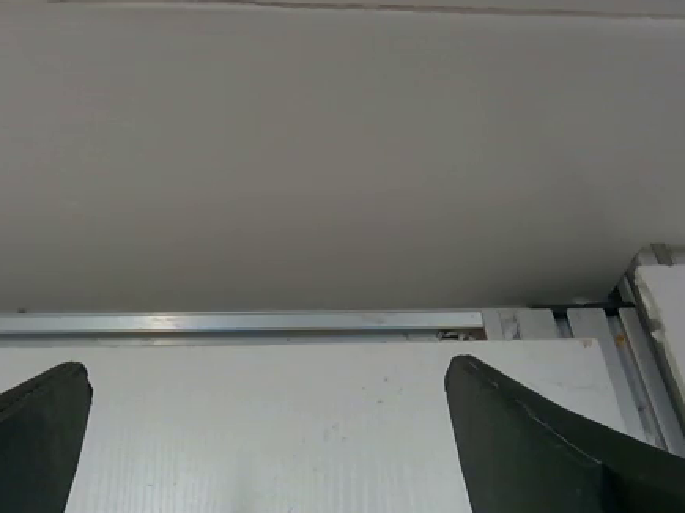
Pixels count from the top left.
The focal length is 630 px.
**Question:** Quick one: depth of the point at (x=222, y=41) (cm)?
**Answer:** 24.6 cm.

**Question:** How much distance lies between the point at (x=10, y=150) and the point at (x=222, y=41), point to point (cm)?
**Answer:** 11.7 cm.

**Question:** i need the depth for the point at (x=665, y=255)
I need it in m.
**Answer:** 0.359 m.

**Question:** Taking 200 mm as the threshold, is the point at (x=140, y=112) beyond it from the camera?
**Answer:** Yep.

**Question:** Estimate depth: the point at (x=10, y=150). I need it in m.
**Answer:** 0.279 m.

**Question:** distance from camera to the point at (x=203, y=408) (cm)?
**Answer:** 28.3 cm.

